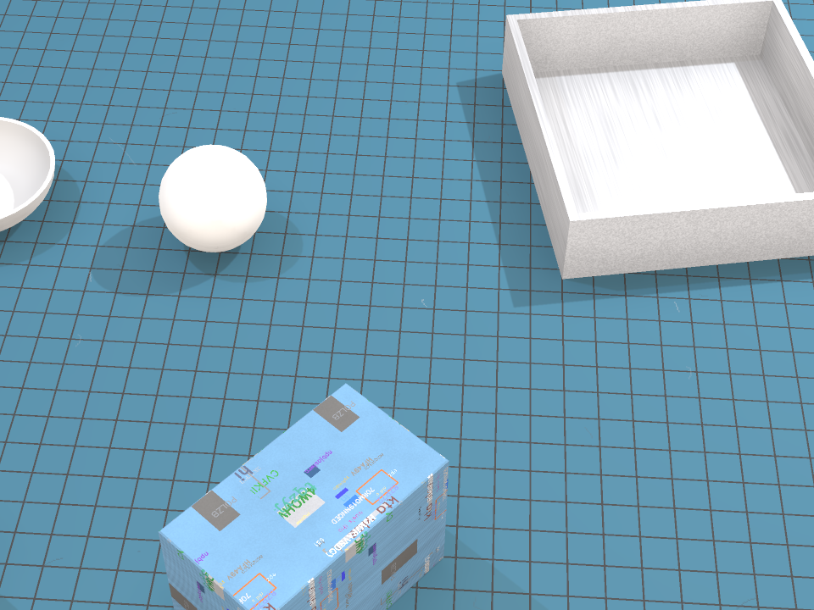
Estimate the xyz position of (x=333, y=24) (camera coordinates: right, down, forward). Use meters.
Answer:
(-0.055, -0.209, 1.076)

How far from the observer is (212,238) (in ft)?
2.878

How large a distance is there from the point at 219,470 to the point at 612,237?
0.277 m

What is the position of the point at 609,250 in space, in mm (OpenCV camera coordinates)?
(124, -34, 888)

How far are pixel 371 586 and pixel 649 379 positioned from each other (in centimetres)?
23.1

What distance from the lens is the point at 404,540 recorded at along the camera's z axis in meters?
0.710

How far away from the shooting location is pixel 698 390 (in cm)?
84.3

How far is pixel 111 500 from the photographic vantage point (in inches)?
30.92

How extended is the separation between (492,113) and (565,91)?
5.7cm

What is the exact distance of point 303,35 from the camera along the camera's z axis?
1.066 metres

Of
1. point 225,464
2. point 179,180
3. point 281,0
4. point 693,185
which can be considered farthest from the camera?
point 281,0

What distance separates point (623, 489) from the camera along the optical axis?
794mm

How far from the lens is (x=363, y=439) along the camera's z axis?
2.318 ft

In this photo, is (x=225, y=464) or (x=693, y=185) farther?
(x=693, y=185)

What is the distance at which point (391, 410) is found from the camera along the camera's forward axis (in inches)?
32.66

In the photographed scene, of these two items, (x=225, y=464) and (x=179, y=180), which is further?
(x=179, y=180)

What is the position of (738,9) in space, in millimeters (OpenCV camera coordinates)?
(234, -208, 1019)

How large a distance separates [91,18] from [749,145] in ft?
1.605

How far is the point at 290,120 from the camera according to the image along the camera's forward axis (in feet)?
3.283

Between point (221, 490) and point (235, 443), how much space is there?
12.8 centimetres

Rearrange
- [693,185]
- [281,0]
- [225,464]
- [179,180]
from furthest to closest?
[281,0], [693,185], [179,180], [225,464]

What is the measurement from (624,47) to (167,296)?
0.379 m

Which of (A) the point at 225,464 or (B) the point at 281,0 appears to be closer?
(A) the point at 225,464
